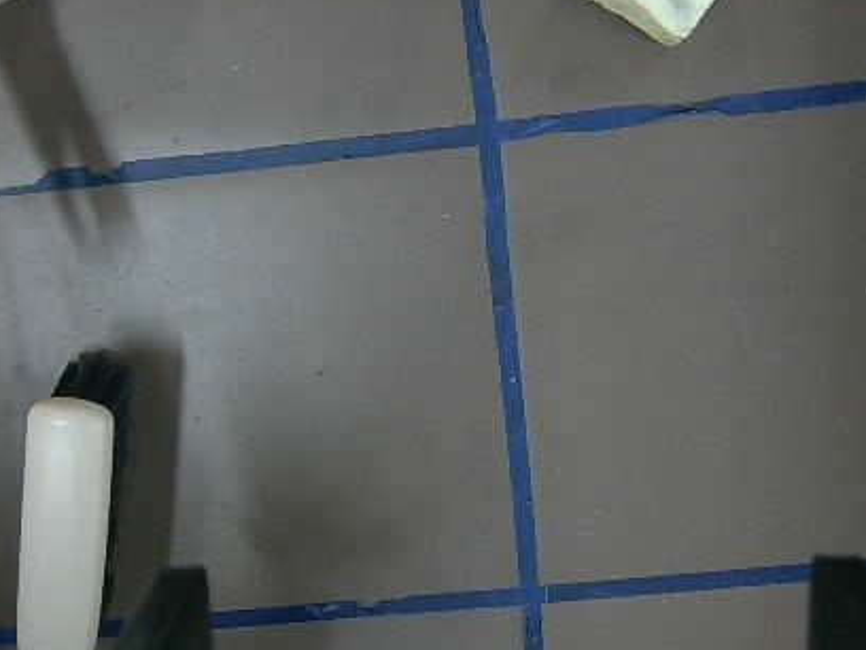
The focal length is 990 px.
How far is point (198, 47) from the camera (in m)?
0.46
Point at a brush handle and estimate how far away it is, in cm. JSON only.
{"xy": [68, 451], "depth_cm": 43.7}
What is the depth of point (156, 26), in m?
0.46
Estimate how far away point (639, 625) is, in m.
0.51
